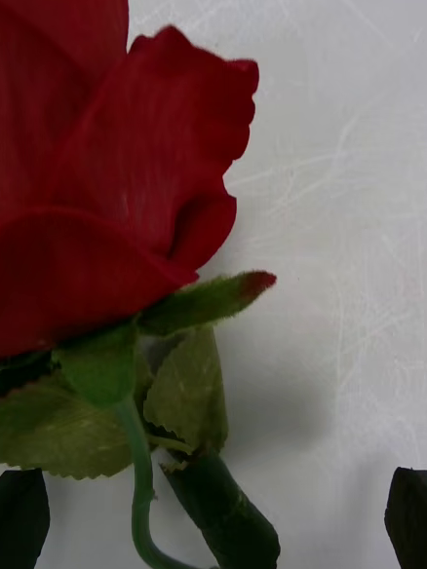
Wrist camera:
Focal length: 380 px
Let me know the depth of the surface at [246, 186]. Measure in centimeters. Round it. Just the number. Answer: 11
At what distance from the camera does the surface at [254, 455] appear? Measure in centimeters. Round it. Just the number. Answer: 12
The surface at [226, 188] — depth? Measure in centimeters. Round it. Just the number. Answer: 11
How far back from the lens is the surface at [263, 113]? Measure in centimeters. Round it. Just the number. Answer: 11
Distance of the surface at [308, 123] relative to the surface at [226, 188]? Measure in centimeters. Round it. Just the number. Answer: 3
quick q: the surface at [308, 123] under 5.5 cm from the cam? Answer: No
I want to know how far the surface at [267, 336] is from the camera. Measure in centimeters. Round it. Just the number. Answer: 12
